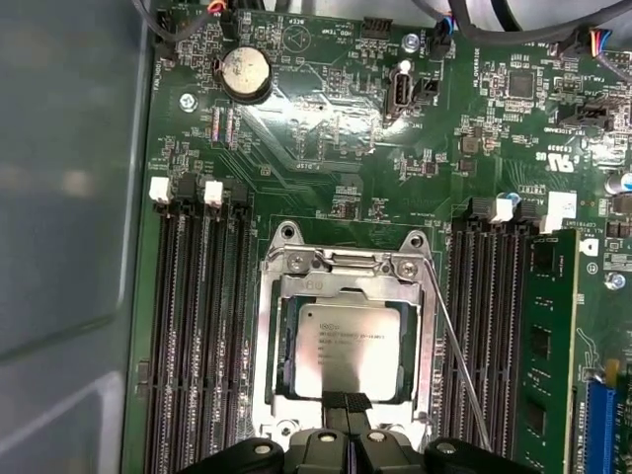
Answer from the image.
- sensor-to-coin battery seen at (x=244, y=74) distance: 0.162 m
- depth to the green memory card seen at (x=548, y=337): 0.150 m
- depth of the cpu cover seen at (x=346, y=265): 0.163 m
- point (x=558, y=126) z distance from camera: 0.175 m
